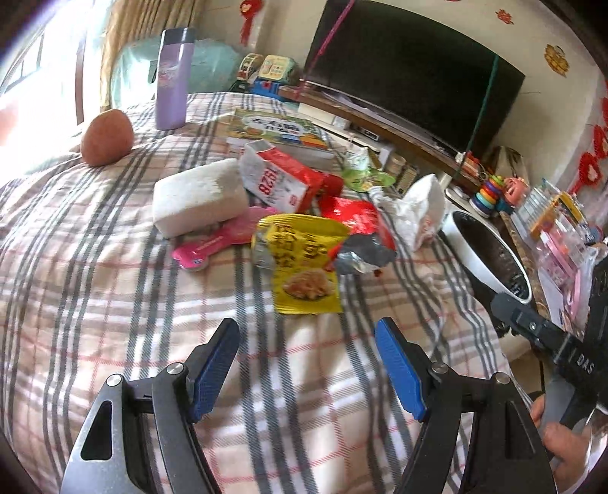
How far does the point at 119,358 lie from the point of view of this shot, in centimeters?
10.0
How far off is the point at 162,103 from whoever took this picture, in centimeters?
26.5
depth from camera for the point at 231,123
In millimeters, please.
294
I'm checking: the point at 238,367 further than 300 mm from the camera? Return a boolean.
false
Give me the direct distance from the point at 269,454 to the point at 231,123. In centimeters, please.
38.2
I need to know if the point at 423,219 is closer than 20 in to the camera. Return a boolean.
true
